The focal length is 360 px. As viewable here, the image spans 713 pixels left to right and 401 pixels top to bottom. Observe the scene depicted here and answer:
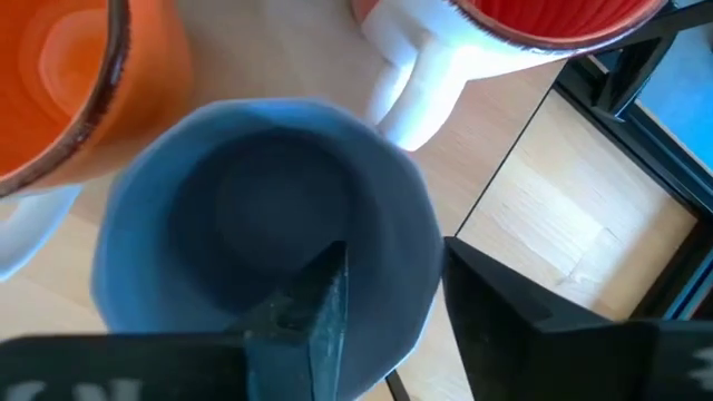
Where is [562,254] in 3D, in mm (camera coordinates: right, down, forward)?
(154, 41, 271)

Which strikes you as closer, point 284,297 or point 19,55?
point 284,297

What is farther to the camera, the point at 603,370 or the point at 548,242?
the point at 548,242

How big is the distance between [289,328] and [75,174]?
0.068 meters

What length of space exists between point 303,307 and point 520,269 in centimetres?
24.1

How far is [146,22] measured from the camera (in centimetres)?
8.1

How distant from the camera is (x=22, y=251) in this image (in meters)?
0.118

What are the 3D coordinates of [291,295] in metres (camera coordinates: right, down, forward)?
(-0.013, 0.019, 0.071)

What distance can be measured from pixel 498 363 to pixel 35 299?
0.257 metres

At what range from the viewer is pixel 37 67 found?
0.159 meters

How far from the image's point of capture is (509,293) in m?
0.072

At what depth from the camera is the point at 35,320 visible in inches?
8.30

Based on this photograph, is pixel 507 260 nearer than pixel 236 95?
No

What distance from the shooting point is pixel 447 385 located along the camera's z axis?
0.270m

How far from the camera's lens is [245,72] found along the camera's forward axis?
0.173 meters

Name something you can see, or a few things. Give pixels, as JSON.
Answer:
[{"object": "red-lined mug", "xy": [535, 23]}, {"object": "grey-lavender mug", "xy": [262, 235]}]

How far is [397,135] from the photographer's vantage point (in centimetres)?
10.8

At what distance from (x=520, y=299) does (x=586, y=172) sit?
24.1 cm
